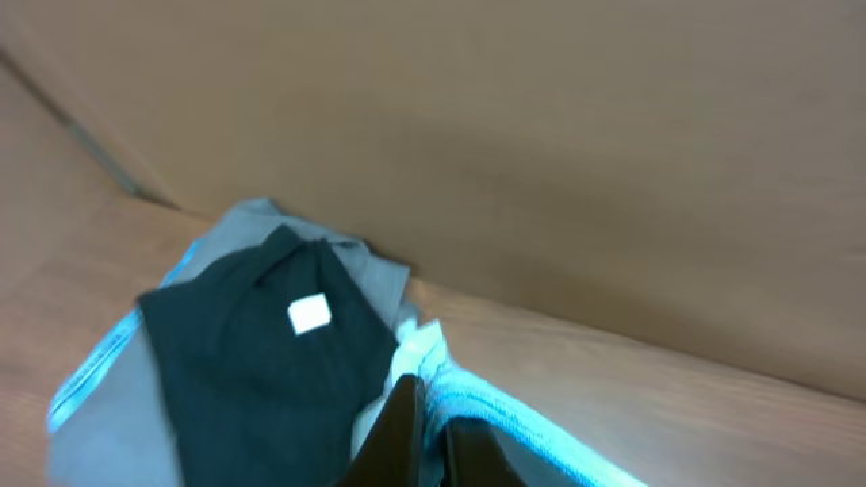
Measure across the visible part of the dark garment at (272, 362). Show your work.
Real size ≈ 20.9 cm
Edge pixels: (163, 391), (389, 333)
Size in pixels = √((389 - 163)² + (391 - 333)²) = 233 px
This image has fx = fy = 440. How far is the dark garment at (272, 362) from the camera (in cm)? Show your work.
Distance = focal length × real size / size in pixels = 440 × 20.9 / 233 = 39.5 cm
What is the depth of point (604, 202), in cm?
36.0
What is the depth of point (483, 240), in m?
0.452
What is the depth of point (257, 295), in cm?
43.4
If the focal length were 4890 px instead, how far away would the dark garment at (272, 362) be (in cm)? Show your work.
Distance = focal length × real size / size in pixels = 4890 × 20.9 / 233 = 438.6 cm
